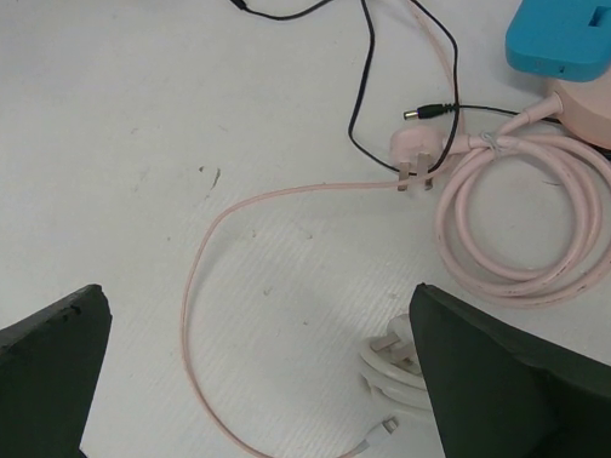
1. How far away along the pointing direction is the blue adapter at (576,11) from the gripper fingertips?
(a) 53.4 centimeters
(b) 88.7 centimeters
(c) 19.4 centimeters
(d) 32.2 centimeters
(c)
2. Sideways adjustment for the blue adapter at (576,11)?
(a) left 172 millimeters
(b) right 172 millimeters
(b)
